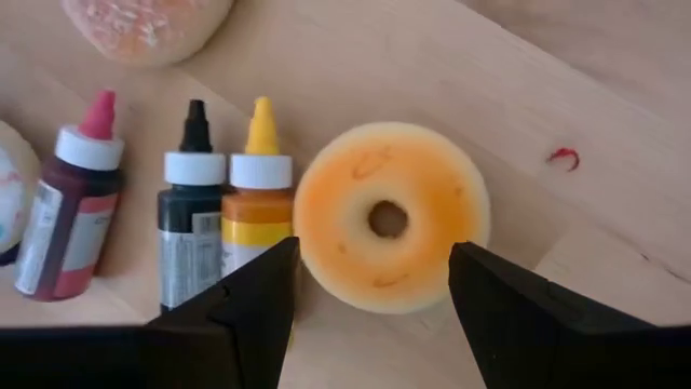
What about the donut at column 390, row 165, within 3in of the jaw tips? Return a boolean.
True
